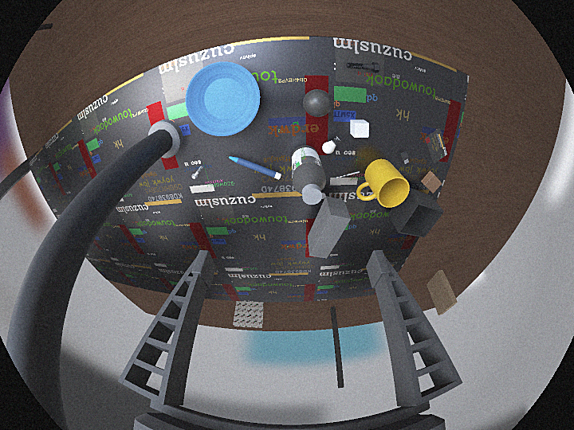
Of the mug at column 390, row 189 and the bottle at column 308, row 173, the more remote from the camera is the mug.
Looking through the camera, point column 293, row 81 is about 30.1 centimeters away.
Looking at the marker at column 256, row 167 and the bolt at column 365, row 66, what sits nearer the lens is the bolt.
The range from the camera to point column 458, row 161 is 126.5 centimeters.
The depth of the bulb at column 330, row 146 is 36.4 centimeters.
Of the ball at column 317, row 103 and the cube at column 359, row 128, the lower depth value goes to the ball.
The image puts the plate at column 222, row 99 at a depth of 31.6 centimeters.
